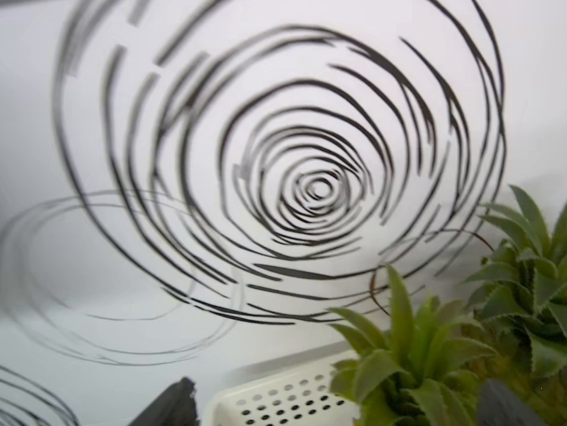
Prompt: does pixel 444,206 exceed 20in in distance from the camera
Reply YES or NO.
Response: NO

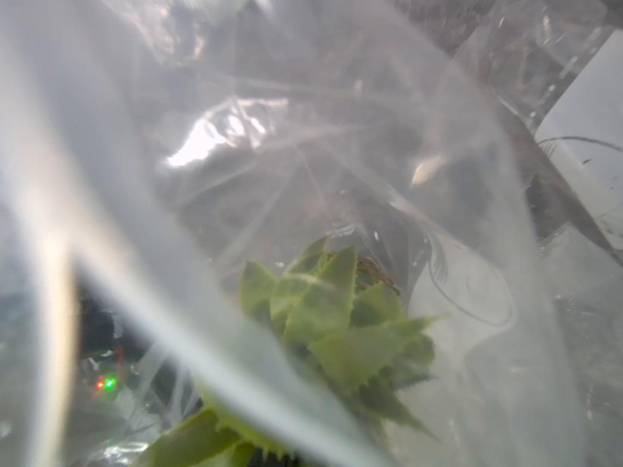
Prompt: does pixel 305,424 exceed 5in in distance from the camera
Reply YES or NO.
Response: NO

